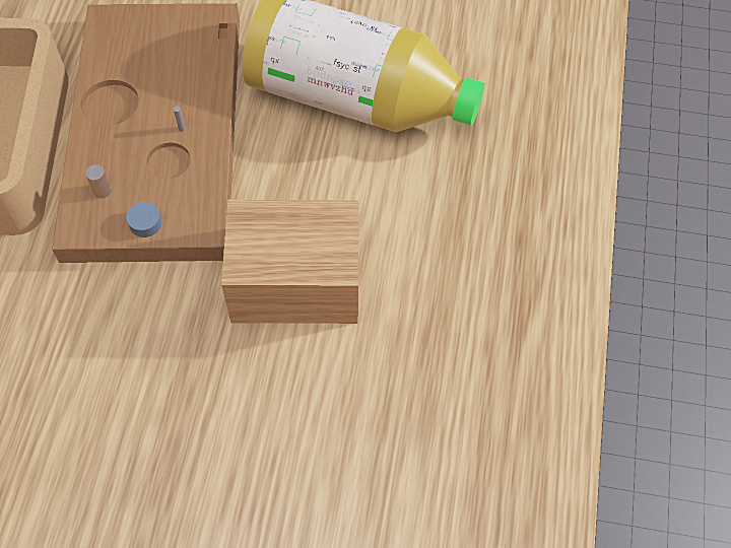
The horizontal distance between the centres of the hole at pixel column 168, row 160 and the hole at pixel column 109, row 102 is 6.6cm.
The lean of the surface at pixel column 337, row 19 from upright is 77 degrees.
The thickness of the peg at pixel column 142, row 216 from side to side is 2.1cm.
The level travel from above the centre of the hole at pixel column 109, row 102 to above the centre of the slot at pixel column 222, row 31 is 9.9cm.
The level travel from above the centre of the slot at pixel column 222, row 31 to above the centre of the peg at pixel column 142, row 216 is 16.7cm.
